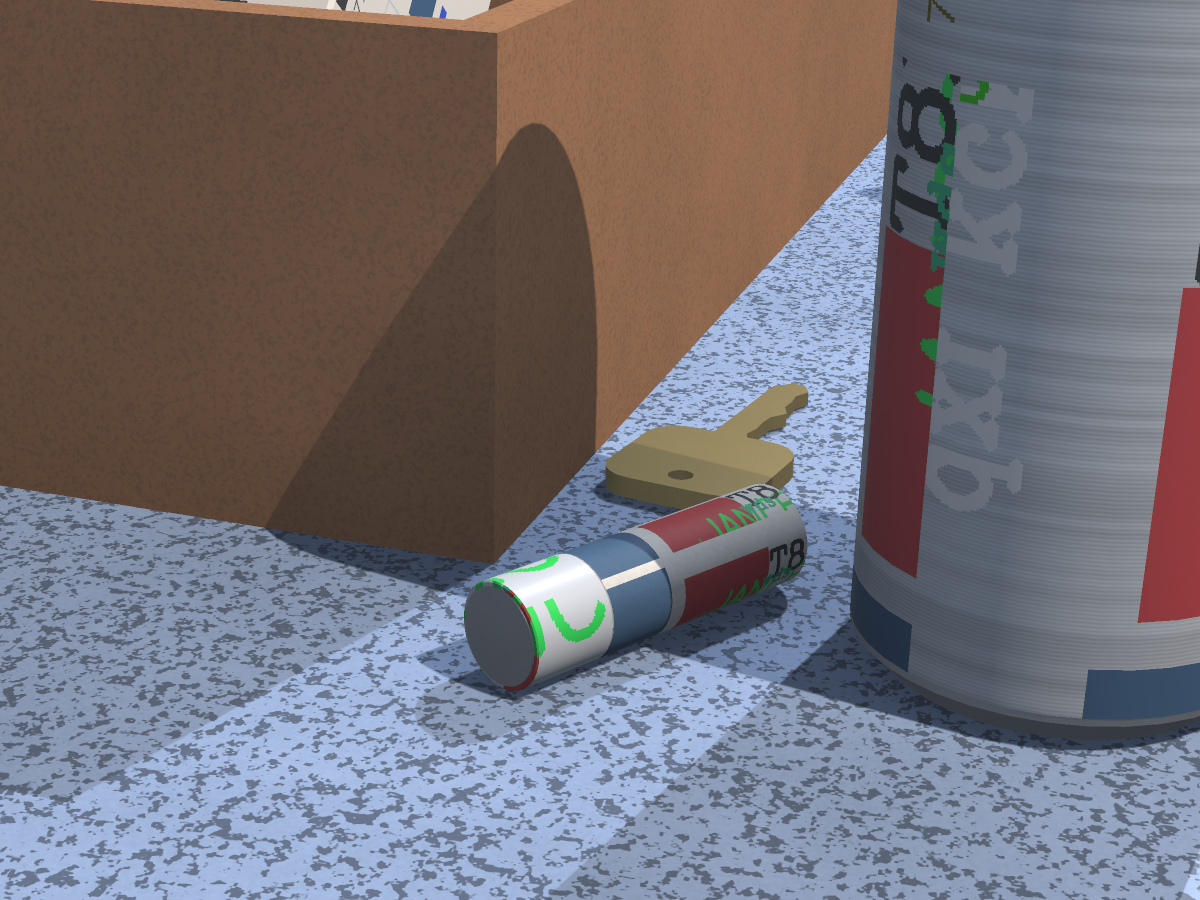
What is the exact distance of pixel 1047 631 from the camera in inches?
9.14

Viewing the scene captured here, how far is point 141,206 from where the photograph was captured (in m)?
0.28

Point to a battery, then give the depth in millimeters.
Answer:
(632, 585), 252 millimeters

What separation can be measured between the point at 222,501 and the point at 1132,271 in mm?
141

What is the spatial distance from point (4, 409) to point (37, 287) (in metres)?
0.02

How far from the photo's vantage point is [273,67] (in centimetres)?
26.8

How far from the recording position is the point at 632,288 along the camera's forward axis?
13.14 inches

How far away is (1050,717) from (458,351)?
9.4 cm

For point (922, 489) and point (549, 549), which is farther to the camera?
point (549, 549)

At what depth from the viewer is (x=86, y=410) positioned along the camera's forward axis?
297mm

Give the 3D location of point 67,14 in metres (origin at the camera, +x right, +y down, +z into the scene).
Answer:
(-0.073, -0.060, 0.275)

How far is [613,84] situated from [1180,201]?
0.382ft

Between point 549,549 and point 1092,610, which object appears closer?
point 1092,610

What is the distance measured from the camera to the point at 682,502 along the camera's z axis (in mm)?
304

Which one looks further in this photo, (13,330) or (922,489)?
(13,330)

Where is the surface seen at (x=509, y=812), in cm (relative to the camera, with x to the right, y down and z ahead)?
(-1.0, 4.0, 22.2)

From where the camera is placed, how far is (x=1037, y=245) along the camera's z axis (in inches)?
8.58

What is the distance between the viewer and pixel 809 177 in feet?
1.52
